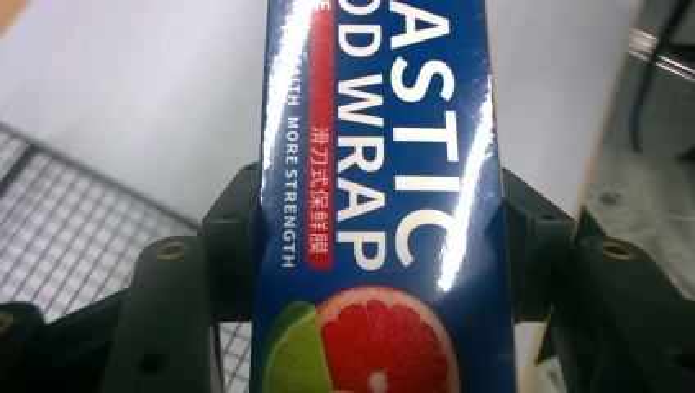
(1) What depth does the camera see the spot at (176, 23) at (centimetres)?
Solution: 31.7 centimetres
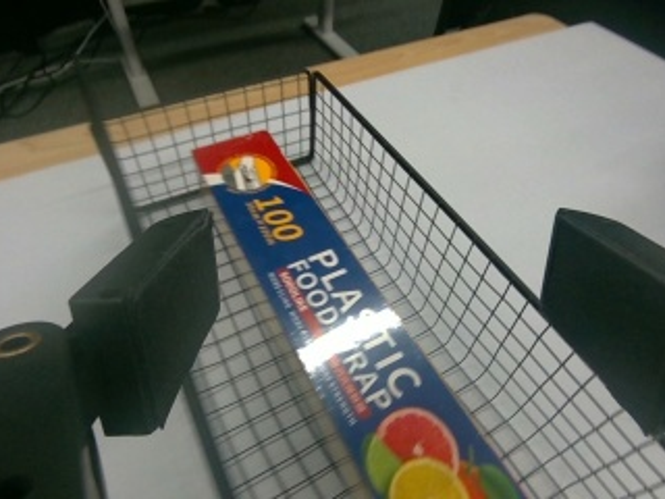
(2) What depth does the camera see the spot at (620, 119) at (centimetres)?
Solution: 43.1 centimetres
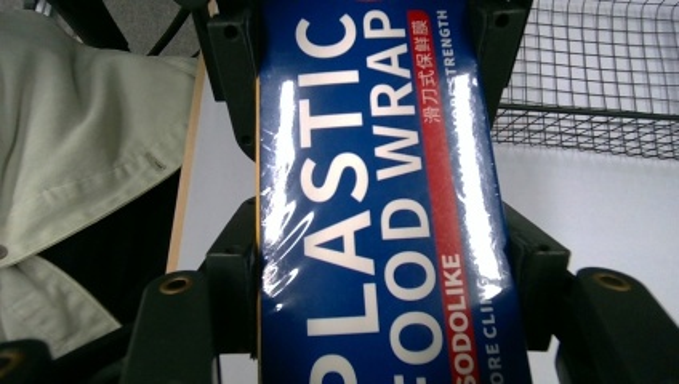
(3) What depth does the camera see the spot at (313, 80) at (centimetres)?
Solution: 7.0 centimetres
